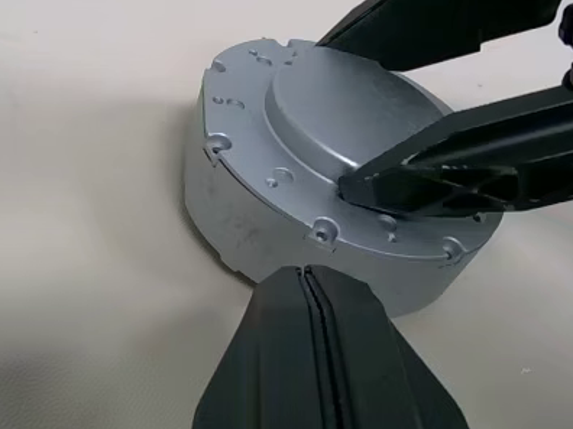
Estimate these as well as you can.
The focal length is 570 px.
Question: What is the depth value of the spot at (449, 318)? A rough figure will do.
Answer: 0.16 m

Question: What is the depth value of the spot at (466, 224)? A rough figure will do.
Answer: 0.14 m

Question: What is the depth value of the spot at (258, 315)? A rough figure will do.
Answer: 0.07 m

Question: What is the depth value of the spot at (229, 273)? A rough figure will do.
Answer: 0.16 m

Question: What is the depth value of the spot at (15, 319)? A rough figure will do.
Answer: 0.12 m

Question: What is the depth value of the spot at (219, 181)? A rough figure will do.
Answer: 0.14 m

